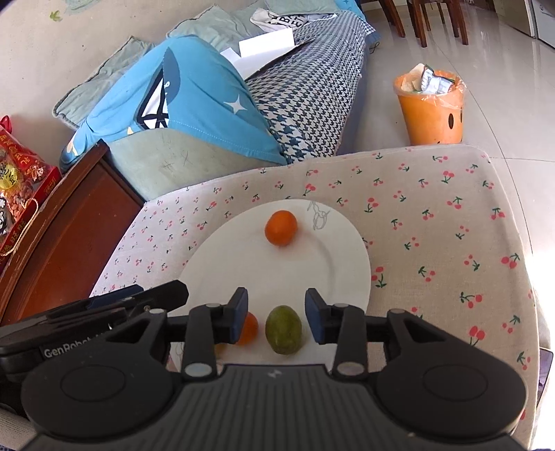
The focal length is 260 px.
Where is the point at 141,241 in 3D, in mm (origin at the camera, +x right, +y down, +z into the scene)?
(-227, 14, 404)

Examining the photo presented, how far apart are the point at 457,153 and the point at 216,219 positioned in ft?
1.023

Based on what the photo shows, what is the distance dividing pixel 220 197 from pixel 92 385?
0.343 metres

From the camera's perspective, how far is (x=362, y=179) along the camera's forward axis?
0.865 ft

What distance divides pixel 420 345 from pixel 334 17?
1.653 m

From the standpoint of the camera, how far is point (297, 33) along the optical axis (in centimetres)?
99.2

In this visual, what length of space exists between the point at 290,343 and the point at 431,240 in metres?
0.139

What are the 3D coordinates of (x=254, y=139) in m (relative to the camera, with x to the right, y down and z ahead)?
(-0.025, -0.125, 0.329)

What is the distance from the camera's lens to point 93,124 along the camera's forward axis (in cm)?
36.7

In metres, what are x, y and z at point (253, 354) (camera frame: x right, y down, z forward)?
(-0.016, 0.097, 0.192)

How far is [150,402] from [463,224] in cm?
23.4

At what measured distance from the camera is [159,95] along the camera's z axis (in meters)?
0.284

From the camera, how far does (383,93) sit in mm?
1025

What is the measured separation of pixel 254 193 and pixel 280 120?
0.464 ft

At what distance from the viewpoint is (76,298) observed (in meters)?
0.364

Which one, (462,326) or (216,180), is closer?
(462,326)

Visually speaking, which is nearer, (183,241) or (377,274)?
(377,274)

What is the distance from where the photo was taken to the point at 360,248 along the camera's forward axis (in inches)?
7.72

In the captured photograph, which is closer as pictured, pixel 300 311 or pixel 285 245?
pixel 300 311

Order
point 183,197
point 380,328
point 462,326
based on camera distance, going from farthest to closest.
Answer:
1. point 183,197
2. point 462,326
3. point 380,328

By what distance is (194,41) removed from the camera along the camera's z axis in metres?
0.243

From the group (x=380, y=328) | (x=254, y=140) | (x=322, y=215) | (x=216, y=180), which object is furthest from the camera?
(x=216, y=180)

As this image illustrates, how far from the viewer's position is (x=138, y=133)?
13.90 inches
